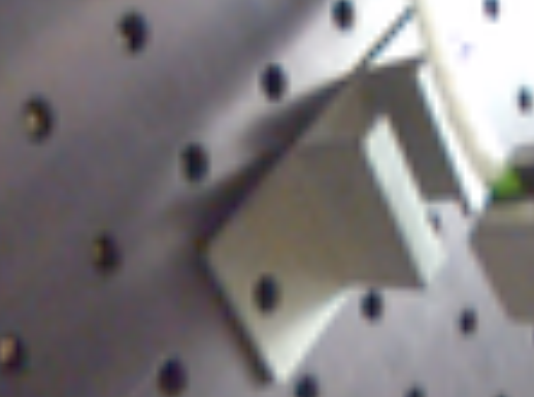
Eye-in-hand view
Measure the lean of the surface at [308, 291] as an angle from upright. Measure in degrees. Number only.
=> 90
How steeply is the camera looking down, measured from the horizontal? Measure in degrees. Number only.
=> 59
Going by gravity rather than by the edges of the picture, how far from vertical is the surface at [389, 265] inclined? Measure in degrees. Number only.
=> 3
